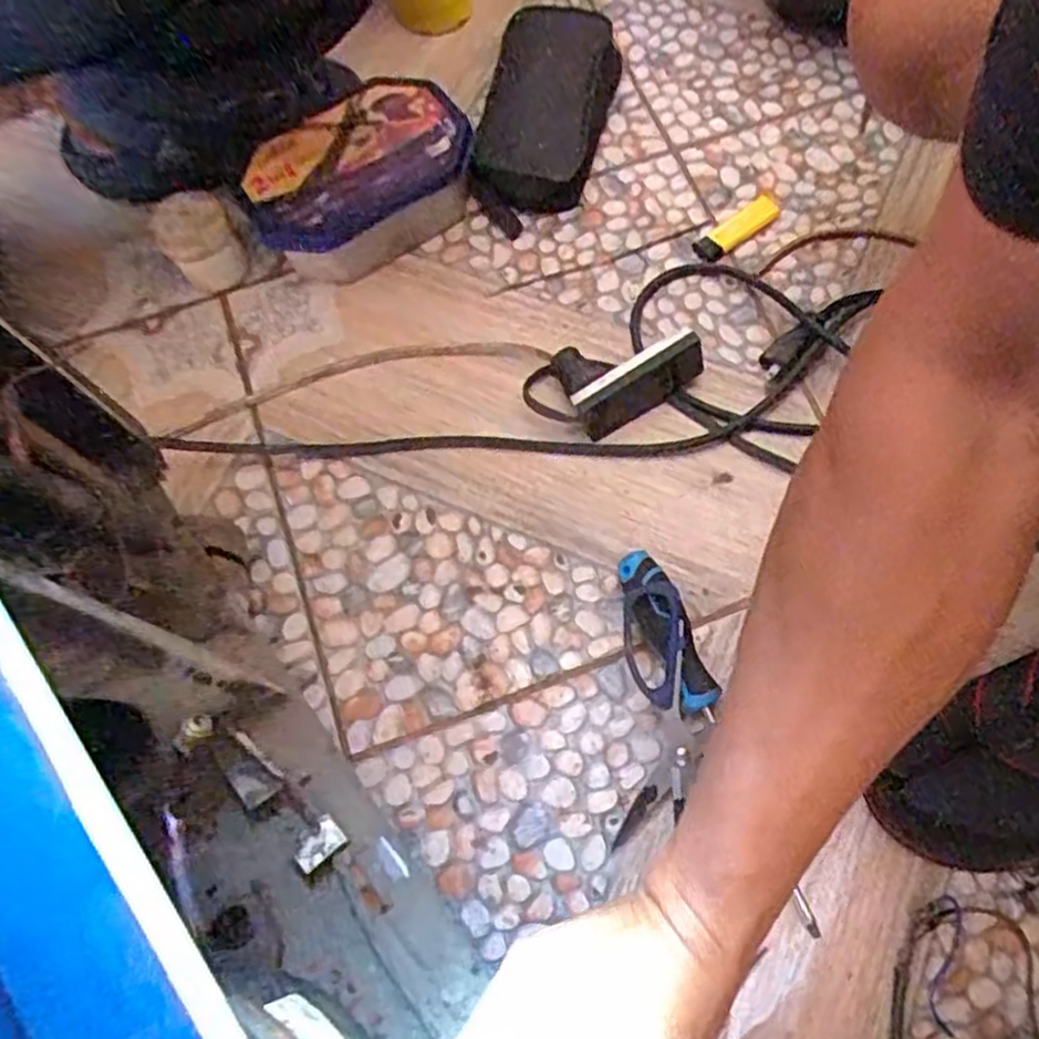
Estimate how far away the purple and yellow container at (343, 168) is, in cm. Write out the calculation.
Endpoints: (261, 240), (468, 118)
Real size ≈ 19.3 cm
Size in the image = √((468 − 261)² + (240 − 118)²) = 240 px
Focal length ≈ 790 px
Distance from the camera = focal length × real size / size in the image = 790 × 19.3 / 240 = 63.5 cm
